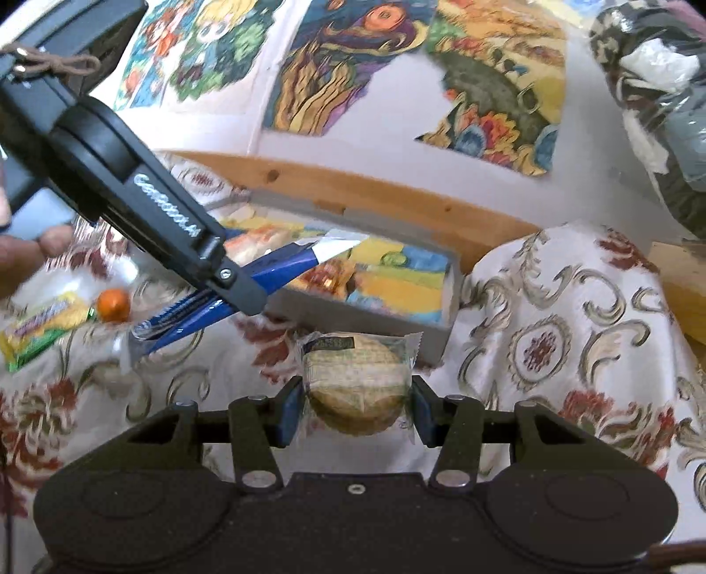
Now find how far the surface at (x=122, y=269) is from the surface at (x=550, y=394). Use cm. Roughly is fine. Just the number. 42
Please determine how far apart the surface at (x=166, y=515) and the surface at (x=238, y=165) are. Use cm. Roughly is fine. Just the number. 57
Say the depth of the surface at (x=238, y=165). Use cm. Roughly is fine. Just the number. 51
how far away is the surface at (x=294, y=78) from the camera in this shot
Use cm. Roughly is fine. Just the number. 51
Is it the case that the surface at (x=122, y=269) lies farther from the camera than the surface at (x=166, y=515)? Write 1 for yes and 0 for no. 1
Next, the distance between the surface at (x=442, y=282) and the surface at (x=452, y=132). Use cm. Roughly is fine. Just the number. 28
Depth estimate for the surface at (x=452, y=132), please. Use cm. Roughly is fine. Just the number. 49
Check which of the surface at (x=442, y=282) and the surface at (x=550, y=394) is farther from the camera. surface at (x=442, y=282)
